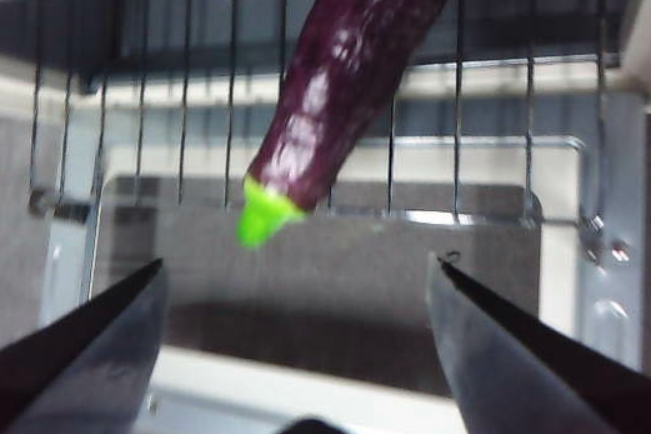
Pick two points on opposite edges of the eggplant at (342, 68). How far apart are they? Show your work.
Real span ≈ 3.5 cm
Edges: (298, 42), (391, 97)
Span in pixels = √((391 − 298)² + (97 − 42)²) = 108 px
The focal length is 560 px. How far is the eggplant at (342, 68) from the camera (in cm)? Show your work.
Distance from the camera = focal length × real span ÷ span in pixels = 560 × 3.5 ÷ 108 = 18.1 cm
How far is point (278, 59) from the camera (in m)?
0.269
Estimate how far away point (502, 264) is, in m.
0.256
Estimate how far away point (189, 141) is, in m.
0.287
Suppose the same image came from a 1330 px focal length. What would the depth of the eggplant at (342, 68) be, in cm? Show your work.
Distance from the camera = focal length × real span ÷ span in pixels = 1330 × 3.5 ÷ 108 = 43.1 cm
